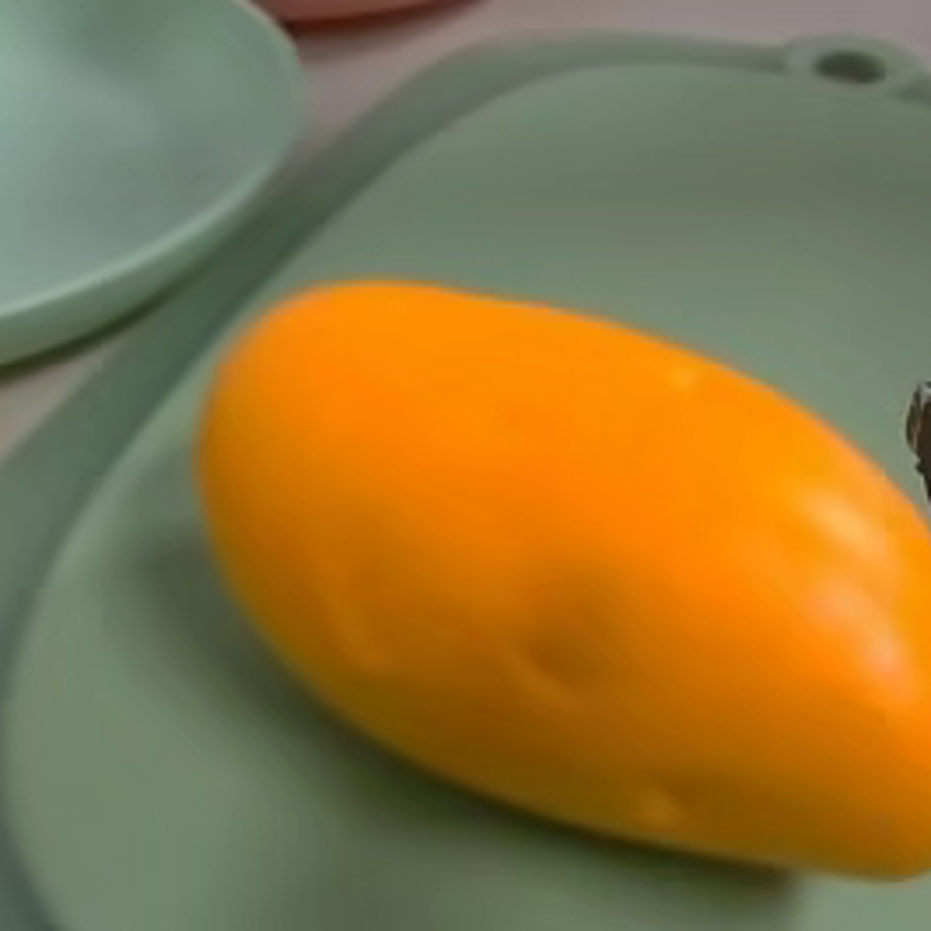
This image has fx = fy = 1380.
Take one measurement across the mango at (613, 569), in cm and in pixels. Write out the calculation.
Actual size ≈ 6.0 cm
Opposite edges: (532, 814), (686, 352)
Size in pixels = √((686 − 532)² + (814 − 352)²) = 487 px
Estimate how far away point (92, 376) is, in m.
0.255
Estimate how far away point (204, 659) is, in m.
0.197
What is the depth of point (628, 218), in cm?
29.5
